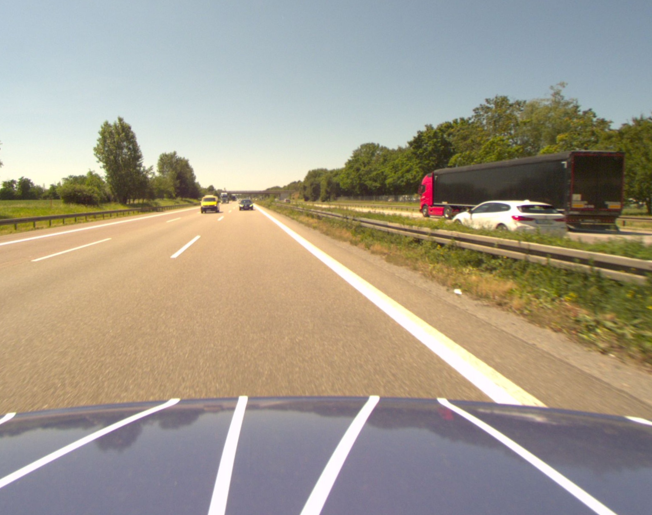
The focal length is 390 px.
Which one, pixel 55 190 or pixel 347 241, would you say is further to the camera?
pixel 55 190

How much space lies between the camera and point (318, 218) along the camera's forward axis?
80.2 ft

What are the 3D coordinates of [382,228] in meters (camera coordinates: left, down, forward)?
(-1.66, -0.98, 13.16)

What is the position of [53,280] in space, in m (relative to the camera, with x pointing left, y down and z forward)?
(5.91, 0.56, 7.51)

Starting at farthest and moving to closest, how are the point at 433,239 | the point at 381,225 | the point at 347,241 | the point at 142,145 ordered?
the point at 142,145 > the point at 347,241 > the point at 381,225 > the point at 433,239

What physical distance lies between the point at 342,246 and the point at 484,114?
195ft

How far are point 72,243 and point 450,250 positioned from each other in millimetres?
13427

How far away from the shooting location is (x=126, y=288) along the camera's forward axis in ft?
22.6

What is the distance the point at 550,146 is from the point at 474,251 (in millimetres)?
53854

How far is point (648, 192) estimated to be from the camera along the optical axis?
64.6ft

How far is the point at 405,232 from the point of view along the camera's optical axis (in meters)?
11.2

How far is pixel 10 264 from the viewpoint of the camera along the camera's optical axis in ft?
30.3

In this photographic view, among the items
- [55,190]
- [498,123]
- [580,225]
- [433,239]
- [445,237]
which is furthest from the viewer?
[498,123]

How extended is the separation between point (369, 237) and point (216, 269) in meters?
5.53

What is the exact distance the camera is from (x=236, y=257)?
419 inches

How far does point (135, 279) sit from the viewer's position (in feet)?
25.0

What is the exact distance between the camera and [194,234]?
17.4 metres

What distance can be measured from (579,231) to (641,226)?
43.7 inches

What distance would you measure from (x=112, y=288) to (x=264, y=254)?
489 cm

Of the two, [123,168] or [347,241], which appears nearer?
[347,241]

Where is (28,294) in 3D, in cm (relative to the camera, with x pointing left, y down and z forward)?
(544, 75, 628)

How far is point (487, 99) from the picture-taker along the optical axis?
63.6 meters

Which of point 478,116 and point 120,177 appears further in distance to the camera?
point 478,116
